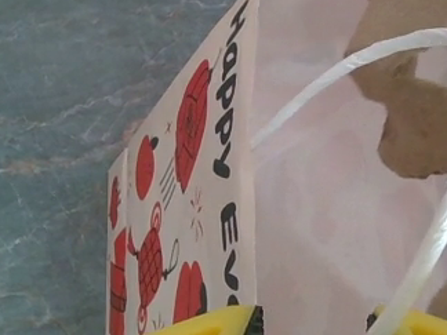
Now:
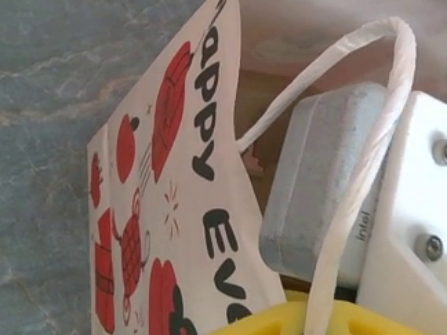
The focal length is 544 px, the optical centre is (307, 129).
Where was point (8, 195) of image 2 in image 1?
[43, 238]
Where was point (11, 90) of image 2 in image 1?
[40, 139]
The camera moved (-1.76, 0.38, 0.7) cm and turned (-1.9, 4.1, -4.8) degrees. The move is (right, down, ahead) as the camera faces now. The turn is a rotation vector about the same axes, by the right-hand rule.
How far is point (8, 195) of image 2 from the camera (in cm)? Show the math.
In image 1: (43, 238)
Lens distortion: small
With the camera's turn undone = (43, 238) rotated by (1.9, -4.1, 4.8) degrees = (-13, 198)
Parallax in x = -13 - 8 = -21 px
Pixels from centre = -13 - 307 = -320 px
Depth = (focal length * move right - pixels from centre * move ahead) / parallax = (544 * (-1.76) - (-320) * 0.7) / (-21) = (-957.44 - (-224)) / (-21) = -733.44 / (-21) = 34.9 cm
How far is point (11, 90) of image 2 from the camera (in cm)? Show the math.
In image 1: (40, 139)
Lens distortion: small
With the camera's turn undone = (40, 139) rotated by (1.9, -4.1, 4.8) degrees = (-9, 96)
Parallax in x = -9 - 11 = -20 px
Pixels from centre = -9 - 307 = -316 px
Depth = (focal length * move right - pixels from centre * move ahead) / parallax = (544 * (-1.76) - (-316) * 0.7) / (-20) = (-957.44 - (-221.2)) / (-20) = -736.24 / (-20) = 36.8 cm
